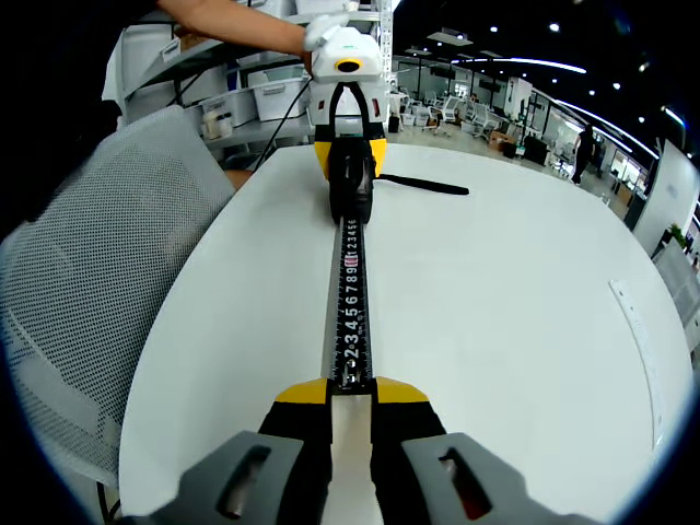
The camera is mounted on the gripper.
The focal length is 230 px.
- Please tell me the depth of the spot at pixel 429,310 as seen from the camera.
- 17.8 centimetres
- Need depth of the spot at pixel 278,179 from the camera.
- 35.2 centimetres
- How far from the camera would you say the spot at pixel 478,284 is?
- 19.5 centimetres
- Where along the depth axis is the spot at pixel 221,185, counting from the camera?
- 31.1 centimetres
